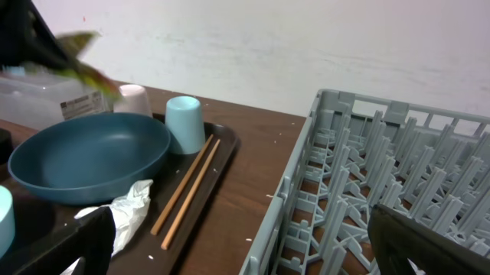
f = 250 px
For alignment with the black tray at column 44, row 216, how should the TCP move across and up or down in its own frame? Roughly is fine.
0.24 m to the left and 0.14 m down.
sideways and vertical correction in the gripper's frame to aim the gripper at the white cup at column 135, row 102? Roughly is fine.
0.20 m to the left and 0.06 m down.
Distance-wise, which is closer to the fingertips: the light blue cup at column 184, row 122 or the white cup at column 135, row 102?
The light blue cup.
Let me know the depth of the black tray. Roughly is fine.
Approximately 0.30 m.
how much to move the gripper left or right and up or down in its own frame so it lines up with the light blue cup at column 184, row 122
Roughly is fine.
0.10 m to the left and 0.08 m down.
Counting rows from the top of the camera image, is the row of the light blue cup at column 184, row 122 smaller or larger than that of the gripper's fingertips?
Smaller.
